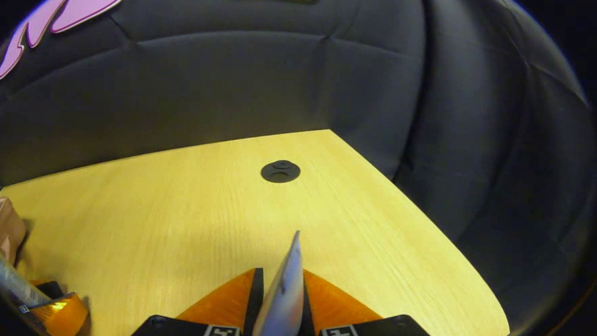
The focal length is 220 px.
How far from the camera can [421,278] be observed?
149mm

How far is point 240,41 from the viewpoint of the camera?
27.1 cm

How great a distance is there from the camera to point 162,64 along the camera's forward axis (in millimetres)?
243

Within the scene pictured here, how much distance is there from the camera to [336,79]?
14.70 inches

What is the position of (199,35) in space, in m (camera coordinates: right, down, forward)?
(-0.139, -0.228, 0.240)

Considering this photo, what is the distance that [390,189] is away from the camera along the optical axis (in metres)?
0.272

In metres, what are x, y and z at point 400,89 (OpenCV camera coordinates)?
(0.244, -0.209, 0.437)

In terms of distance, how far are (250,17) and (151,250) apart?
0.378 meters

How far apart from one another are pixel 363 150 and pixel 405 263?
374 mm

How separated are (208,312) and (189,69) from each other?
342 millimetres

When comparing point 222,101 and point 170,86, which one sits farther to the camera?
point 222,101

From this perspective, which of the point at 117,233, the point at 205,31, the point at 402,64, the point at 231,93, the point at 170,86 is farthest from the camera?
the point at 402,64

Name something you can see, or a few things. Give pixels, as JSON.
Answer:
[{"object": "small pale plastic tube", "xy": [282, 299]}]

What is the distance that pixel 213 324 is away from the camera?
61mm

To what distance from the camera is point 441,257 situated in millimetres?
167

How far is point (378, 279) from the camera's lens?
153 mm

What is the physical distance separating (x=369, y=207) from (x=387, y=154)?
0.352 m

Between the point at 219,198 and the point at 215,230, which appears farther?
the point at 219,198
